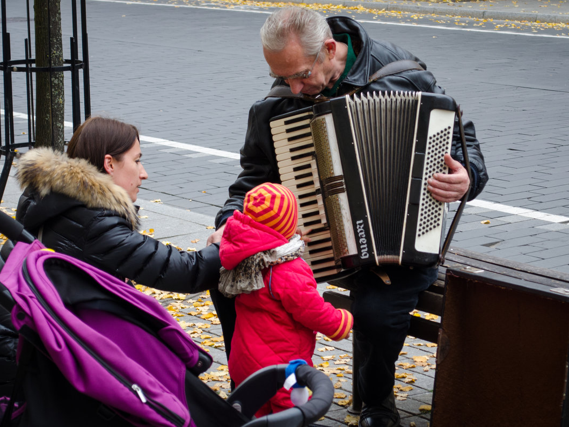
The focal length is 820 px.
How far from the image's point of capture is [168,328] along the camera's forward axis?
87.8 inches

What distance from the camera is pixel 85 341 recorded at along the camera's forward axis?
6.56 feet

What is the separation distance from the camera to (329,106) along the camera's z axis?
306 centimetres

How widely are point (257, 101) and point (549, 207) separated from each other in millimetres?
3363

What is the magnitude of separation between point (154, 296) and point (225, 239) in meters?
2.09

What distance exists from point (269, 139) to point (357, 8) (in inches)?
693

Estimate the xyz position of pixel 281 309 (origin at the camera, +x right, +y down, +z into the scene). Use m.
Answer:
(-0.01, 0.33, 2.83)

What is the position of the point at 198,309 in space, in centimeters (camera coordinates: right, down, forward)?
(-49, 55, 466)

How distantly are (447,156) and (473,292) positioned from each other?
0.51m

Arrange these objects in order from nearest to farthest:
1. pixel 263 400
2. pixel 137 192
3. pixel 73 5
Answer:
pixel 263 400
pixel 137 192
pixel 73 5

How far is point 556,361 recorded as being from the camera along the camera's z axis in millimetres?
2663

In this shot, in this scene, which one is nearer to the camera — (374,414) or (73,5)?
(374,414)

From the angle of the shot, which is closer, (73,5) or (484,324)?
(484,324)

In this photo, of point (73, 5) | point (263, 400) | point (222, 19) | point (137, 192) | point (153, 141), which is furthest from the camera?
point (222, 19)

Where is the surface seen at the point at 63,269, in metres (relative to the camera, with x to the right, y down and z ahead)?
(-0.58, 0.15, 2.15)

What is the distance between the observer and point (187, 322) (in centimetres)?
444

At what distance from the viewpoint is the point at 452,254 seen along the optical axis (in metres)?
3.59

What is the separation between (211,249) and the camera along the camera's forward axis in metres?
2.97

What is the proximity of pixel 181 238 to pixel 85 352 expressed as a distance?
360 centimetres

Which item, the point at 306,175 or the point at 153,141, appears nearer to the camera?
the point at 306,175

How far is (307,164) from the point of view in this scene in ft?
10.3

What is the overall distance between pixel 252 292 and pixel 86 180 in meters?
0.68

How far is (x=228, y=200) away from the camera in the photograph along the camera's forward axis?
11.7 ft
